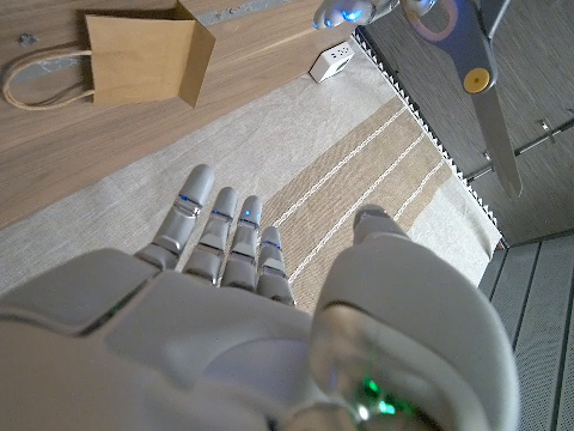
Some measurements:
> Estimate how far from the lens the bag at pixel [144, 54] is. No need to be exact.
316 mm
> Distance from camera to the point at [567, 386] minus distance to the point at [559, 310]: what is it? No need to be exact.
-313 mm
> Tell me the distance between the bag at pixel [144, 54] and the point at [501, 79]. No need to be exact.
2160 mm
